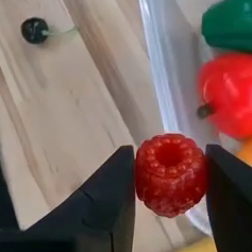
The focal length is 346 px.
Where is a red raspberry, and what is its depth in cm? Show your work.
Position in the image: (168, 173)
Edge pixels: (170, 133), (170, 217)
Apparent size = 217 − 133 = 84 px
Physical size ≈ 2.4 cm
Depth = focal length × physical size / apparent size = 346 × 2.4 / 84 = 9.9 cm
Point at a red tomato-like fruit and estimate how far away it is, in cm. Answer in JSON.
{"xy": [243, 93], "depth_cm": 21.4}
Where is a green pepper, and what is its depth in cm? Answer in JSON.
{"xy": [243, 18], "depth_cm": 23.2}
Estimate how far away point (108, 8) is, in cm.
31.5
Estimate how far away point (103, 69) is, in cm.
30.6
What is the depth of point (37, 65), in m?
0.327
